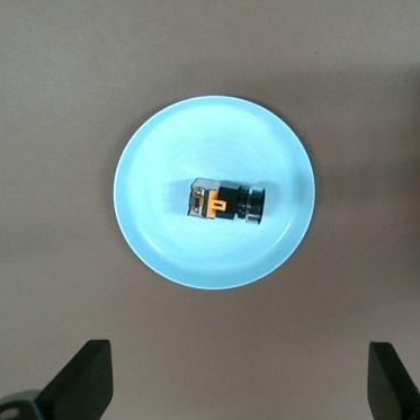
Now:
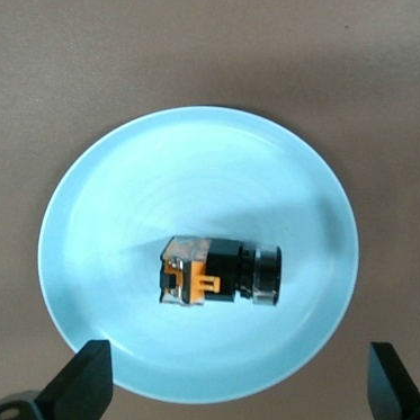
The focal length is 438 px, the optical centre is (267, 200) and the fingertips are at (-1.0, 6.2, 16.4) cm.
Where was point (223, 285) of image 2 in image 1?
[227, 207]
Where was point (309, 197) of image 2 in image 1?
[286, 160]
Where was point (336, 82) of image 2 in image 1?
[308, 88]
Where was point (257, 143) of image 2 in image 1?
[256, 122]
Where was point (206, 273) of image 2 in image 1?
[218, 198]
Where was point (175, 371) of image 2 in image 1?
[190, 267]
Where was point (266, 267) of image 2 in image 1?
[255, 199]
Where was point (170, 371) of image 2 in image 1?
[187, 267]
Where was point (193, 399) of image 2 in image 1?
[201, 285]
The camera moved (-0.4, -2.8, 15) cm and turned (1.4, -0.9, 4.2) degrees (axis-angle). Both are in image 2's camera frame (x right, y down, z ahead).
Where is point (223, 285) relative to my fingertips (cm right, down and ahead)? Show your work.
Match in image 1: (227, 207)
Lens distortion: small
With the camera's turn undone = (227, 207) rotated by (-1.4, 0.9, -4.2) degrees = (235, 220)
Shift in y = 220 - 285 = -65 px
Pixels from centre = 220 - 200 = 20 px
Depth = (focal length * move down - pixels from centre * move ahead) / shift = (438 * (-2.8) - 20 * 15) / (-65) = (-1226.4 - 300) / (-65) = -1526.4 / (-65) = 23.5 cm
Right of the camera = (x - centre x) * depth / focal length = (223 - 267) * 23.5 / 438 = -2.4 cm
Down from the camera = (y - centre y) * depth / focal length = (285 - 200) * 23.5 / 438 = 4.6 cm
From the fingertips = (right, down, depth) - fingertips = (-2.4, 4.6, 23.5) - (-1.0, 6.2, 16.4) = (-1.4, -1.6, 7.1) cm
Between the fingers? no
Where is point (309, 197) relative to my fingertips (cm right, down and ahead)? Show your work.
Match in image 1: (286, 160)
Lens distortion: small
With the camera's turn undone = (286, 160) rotated by (-1.4, 0.9, -4.2) degrees = (290, 169)
Shift in y = 169 - 197 = -28 px
Pixels from centre = 169 - 200 = -31 px
Depth = (focal length * move down - pixels from centre * move ahead) / shift = (438 * (-2.8) - (-31) * 15) / (-28) = (-1226.4 - (-465)) / (-28) = -761.4 / (-28) = 27.2 cm
Right of the camera = (x - centre x) * depth / focal length = (309 - 267) * 27.2 / 438 = 2.6 cm
Down from the camera = (y - centre y) * depth / focal length = (197 - 200) * 27.2 / 438 = -0.2 cm
From the fingertips = (right, down, depth) - fingertips = (2.6, -0.2, 27.2) - (-1.0, 6.2, 16.4) = (3.6, -6.4, 10.8) cm
Between the fingers? no
